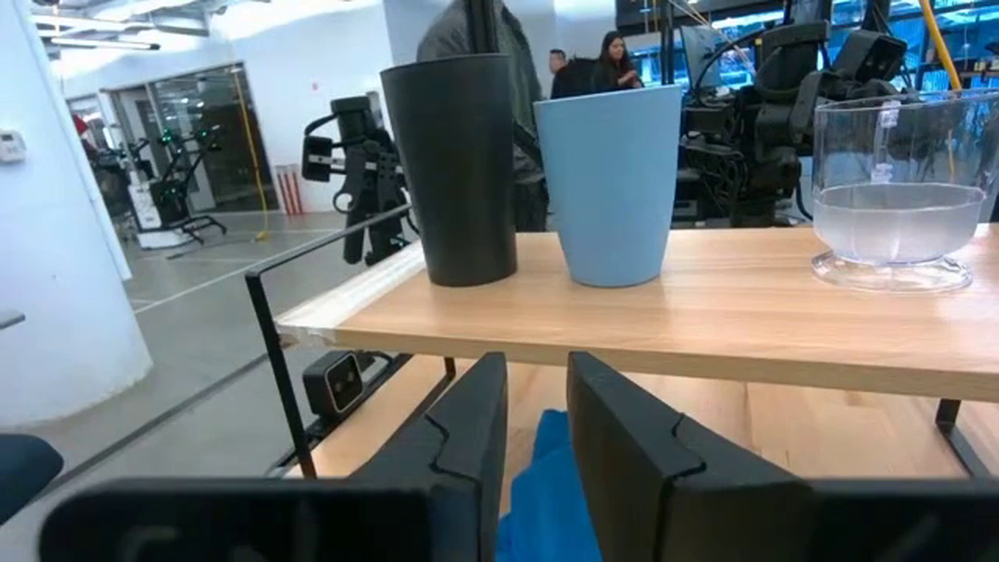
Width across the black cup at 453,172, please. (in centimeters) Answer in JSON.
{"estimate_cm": 6.3}
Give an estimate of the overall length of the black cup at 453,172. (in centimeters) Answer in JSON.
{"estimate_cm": 12.7}
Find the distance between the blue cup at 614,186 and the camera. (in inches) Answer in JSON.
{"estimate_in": 10.0}
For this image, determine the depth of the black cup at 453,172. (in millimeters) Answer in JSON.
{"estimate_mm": 283}
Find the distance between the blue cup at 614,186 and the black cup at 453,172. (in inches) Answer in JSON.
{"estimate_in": 3.5}
